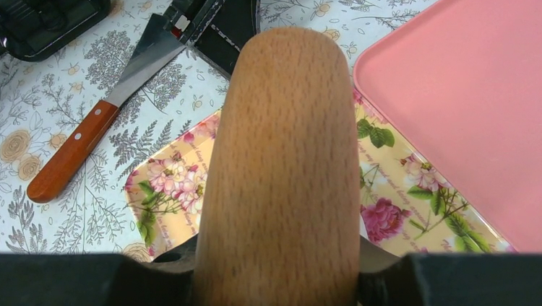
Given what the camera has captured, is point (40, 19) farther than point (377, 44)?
Yes

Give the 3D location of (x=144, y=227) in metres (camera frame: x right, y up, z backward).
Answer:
(-0.105, -0.062, -0.260)

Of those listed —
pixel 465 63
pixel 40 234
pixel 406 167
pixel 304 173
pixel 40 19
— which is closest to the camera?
pixel 304 173

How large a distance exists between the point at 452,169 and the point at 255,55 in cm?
21.3

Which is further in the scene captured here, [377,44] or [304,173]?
[377,44]

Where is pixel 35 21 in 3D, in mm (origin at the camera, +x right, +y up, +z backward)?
(-284, 159, -387)

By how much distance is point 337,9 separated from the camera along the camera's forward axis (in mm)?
323

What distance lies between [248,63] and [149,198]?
0.237 metres

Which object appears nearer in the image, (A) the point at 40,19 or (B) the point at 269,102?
(B) the point at 269,102

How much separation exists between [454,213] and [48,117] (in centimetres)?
41.2

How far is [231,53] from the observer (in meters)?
0.257

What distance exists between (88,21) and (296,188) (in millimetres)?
437

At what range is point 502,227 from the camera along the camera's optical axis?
0.209 metres

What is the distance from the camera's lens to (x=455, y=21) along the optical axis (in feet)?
0.924

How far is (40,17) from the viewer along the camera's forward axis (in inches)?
15.22

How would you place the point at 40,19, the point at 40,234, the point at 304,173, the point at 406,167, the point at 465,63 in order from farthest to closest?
the point at 40,19, the point at 40,234, the point at 465,63, the point at 406,167, the point at 304,173

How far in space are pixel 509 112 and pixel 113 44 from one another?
16.26 inches

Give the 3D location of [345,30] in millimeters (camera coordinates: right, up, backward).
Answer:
(74, 121, -310)

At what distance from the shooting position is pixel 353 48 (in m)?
0.299

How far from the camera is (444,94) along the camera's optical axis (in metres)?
0.257

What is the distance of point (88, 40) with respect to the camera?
1.287 ft

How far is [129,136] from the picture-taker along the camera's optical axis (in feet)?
1.043

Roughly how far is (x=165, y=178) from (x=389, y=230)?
195mm
